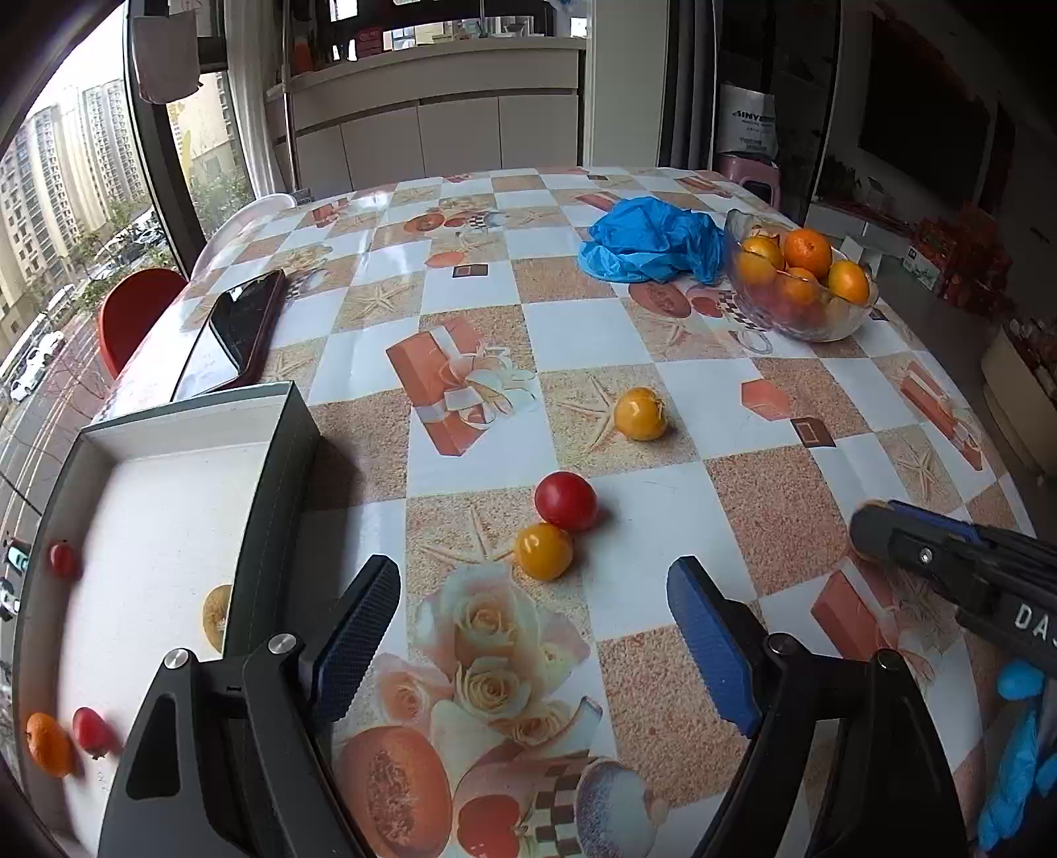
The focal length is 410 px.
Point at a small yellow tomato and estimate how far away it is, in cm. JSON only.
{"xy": [543, 552], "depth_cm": 13.1}
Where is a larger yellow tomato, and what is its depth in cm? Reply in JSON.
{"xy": [639, 414], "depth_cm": 16.7}
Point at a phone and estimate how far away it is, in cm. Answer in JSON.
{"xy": [234, 332], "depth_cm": 23.8}
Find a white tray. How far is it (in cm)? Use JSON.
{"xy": [278, 476], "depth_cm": 14.0}
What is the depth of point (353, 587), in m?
0.092
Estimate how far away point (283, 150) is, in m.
0.970
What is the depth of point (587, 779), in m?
0.098
